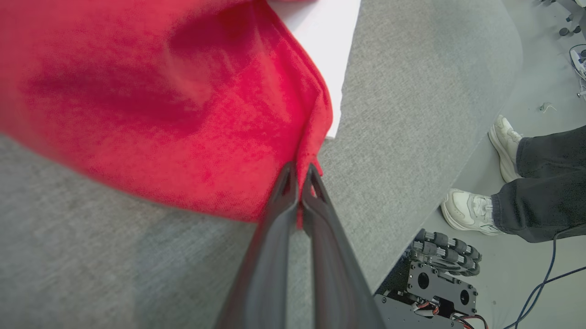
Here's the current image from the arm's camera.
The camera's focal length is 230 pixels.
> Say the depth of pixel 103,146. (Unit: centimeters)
7.3
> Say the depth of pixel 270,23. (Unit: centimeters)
10.2
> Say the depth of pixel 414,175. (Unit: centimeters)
14.4
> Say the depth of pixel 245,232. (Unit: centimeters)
9.3
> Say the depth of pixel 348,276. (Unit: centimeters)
5.6
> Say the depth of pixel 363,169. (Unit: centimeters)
12.3
